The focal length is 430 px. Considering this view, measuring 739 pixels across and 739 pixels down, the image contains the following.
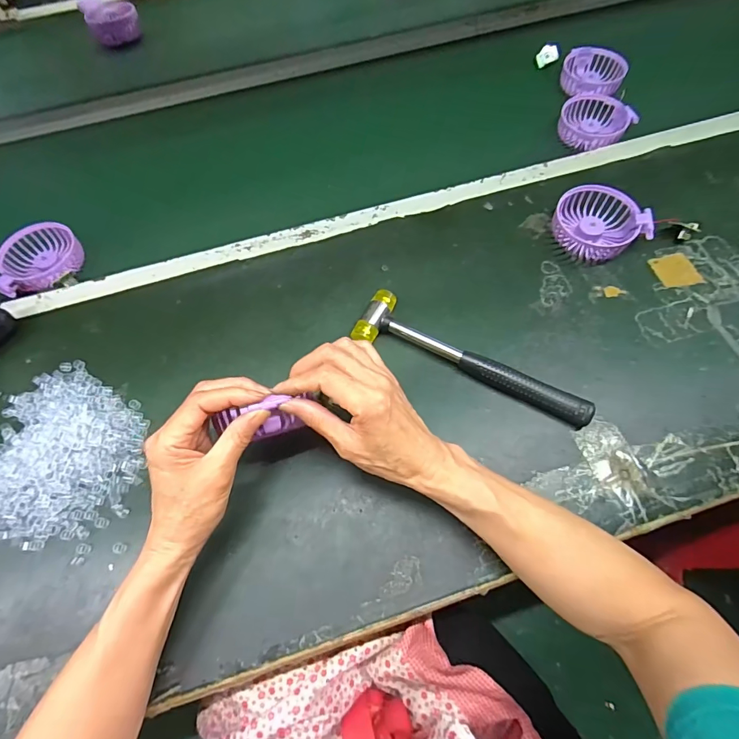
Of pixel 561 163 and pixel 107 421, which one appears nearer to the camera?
pixel 107 421

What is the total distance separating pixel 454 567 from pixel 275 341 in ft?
0.92

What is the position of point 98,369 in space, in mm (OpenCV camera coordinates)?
(-282, 0, 449)

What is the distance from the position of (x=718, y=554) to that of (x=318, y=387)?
2.784 ft

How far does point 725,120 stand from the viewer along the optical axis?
0.59m

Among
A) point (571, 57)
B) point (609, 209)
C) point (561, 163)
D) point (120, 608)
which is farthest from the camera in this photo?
point (571, 57)

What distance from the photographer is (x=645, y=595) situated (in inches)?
12.08

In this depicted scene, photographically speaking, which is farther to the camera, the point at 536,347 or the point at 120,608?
the point at 536,347

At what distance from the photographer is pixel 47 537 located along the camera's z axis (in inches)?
14.84

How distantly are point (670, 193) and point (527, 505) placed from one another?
45.7cm

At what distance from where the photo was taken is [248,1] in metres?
0.88

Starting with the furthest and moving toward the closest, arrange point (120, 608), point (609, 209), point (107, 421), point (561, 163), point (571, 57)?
1. point (571, 57)
2. point (561, 163)
3. point (609, 209)
4. point (107, 421)
5. point (120, 608)

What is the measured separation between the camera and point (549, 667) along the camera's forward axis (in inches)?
34.95

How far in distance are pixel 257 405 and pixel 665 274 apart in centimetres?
46.9

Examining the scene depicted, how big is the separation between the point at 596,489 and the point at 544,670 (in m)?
0.75

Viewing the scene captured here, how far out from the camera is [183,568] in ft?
1.02

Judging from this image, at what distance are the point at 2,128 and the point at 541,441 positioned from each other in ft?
2.98

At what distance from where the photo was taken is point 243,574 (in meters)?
0.36

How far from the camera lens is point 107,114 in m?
0.69

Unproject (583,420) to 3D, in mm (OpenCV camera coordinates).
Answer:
(198, 47, 399)

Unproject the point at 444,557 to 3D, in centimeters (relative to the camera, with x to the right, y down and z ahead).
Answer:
(6.4, 16.0, 36.6)

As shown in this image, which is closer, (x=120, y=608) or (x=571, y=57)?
(x=120, y=608)

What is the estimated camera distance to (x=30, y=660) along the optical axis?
341mm
